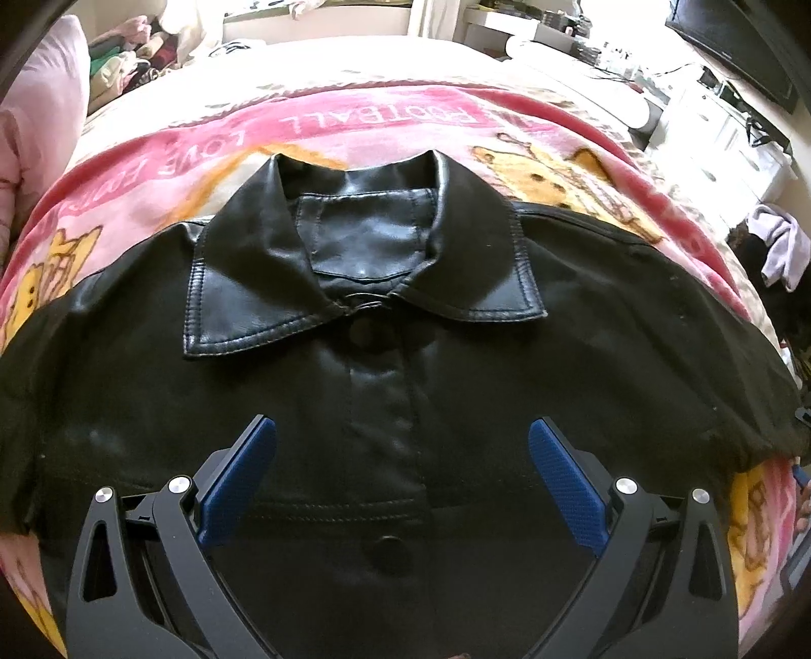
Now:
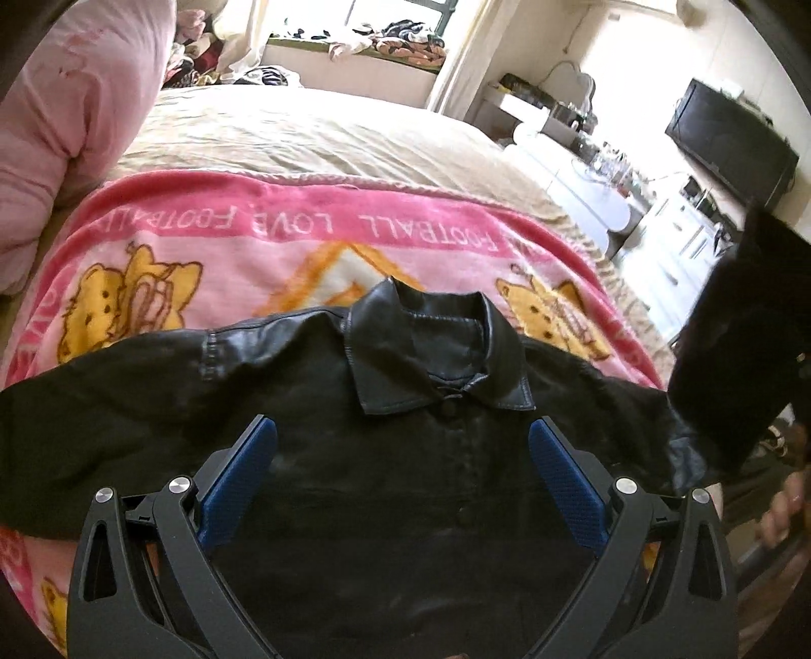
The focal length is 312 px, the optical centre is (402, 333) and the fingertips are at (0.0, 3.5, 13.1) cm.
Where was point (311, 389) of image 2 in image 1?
[152, 329]
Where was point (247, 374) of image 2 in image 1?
[73, 326]
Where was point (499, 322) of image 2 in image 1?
[461, 179]
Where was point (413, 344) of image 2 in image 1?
[297, 232]
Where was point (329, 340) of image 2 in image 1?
[182, 258]
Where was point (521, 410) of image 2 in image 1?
[518, 322]
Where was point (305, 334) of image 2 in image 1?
[151, 257]
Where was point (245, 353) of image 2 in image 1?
[80, 300]
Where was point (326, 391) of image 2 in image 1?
[168, 329]
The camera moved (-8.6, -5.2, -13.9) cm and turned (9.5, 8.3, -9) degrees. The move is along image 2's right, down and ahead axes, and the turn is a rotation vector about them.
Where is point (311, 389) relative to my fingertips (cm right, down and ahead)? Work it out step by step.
In image 1: (152, 329)
Lens distortion: too large to triangulate
Depth: about 25.1 cm
Right of the camera: about -7.7 cm
Down from the camera: about 4.7 cm
Offset = (right, down, depth) - fingertips = (-7.7, 4.7, 25.1) - (0.0, 3.5, 13.1) = (-7.7, 1.2, 12.0) cm
Between the fingers? no
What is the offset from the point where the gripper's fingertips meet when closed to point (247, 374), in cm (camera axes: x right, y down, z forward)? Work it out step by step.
In image 1: (73, 326)
Lens distortion: too large to triangulate
Depth: about 21.9 cm
Right of the camera: about -12.1 cm
Down from the camera: about 3.2 cm
Offset = (right, down, depth) - fingertips = (-12.1, 3.2, 21.9) - (0.0, 3.5, 13.1) = (-12.1, -0.3, 8.8) cm
Between the fingers? no
